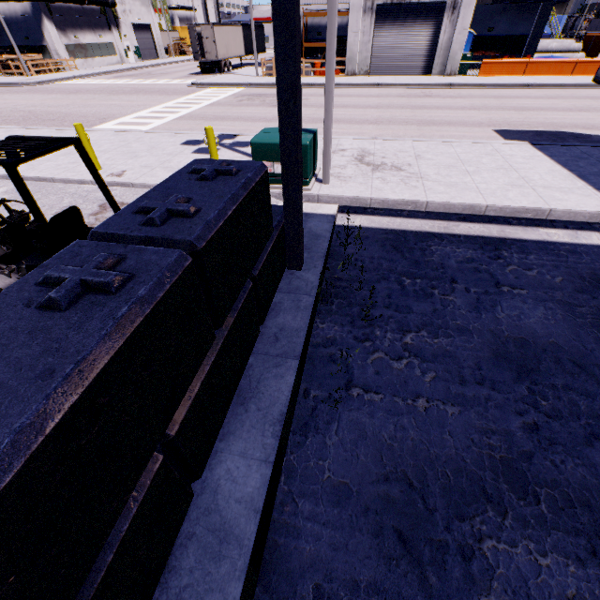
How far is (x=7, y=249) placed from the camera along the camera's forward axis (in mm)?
3885

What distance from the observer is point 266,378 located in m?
3.63

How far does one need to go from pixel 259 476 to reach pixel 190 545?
28.2 inches

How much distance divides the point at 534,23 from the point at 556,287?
36.6 m

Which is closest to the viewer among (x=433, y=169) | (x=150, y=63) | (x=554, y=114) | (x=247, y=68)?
(x=433, y=169)

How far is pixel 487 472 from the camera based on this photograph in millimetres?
3381

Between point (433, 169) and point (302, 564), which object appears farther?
point (433, 169)

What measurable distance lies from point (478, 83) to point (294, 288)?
82.8 ft

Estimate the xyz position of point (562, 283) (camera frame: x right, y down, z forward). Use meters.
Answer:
(4.79, -0.30, 5.47)

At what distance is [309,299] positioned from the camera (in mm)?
4691

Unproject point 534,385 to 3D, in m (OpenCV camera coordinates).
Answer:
(3.21, 1.17, 4.10)

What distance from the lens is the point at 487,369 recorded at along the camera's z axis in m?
4.29

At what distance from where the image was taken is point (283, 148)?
3.98 metres

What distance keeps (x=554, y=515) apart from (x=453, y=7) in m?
31.4

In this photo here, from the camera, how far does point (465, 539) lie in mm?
2980

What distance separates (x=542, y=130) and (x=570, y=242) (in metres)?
9.05

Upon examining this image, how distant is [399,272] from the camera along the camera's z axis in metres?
5.84

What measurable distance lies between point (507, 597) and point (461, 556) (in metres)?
0.41

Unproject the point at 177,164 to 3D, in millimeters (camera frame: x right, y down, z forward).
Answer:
(-3667, -4061, 8992)

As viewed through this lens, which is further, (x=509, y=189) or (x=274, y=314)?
(x=509, y=189)

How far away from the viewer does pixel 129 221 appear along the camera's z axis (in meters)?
2.49

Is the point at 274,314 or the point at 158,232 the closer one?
the point at 158,232

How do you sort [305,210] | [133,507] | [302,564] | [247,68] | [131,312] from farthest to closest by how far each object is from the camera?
[247,68], [305,210], [302,564], [133,507], [131,312]
